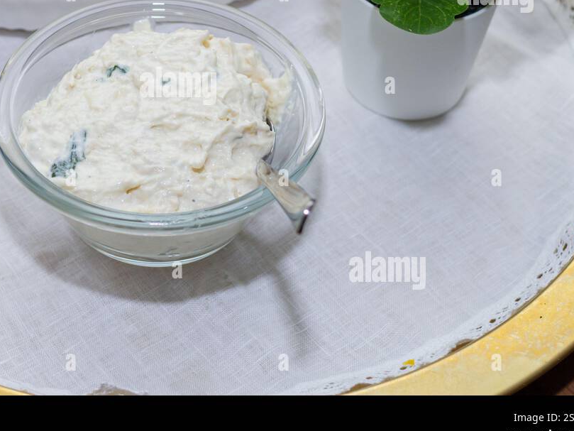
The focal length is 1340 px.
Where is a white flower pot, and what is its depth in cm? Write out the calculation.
Position in the image: (404, 56)
Opposite edges: (341, 25), (465, 87)
Size in the image = √((465 - 341)² + (87 - 25)²) = 139 px
Actual size ≈ 5.9 cm
Distance = focal length × actual size / size in the image = 1340 × 5.9 / 139 = 56.9 cm
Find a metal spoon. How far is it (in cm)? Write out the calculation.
Position in the image: (284, 189)
Opposite edges: (265, 120), (304, 224)
Size in the image = √((304 - 265)² + (224 - 120)²) = 111 px
Actual size ≈ 4.0 cm
Distance = focal length × actual size / size in the image = 1340 × 4.0 / 111 = 48.3 cm
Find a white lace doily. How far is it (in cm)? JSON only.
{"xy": [110, 304], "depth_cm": 52.6}
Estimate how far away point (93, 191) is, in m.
0.496
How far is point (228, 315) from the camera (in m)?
0.523
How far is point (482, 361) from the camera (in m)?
0.498
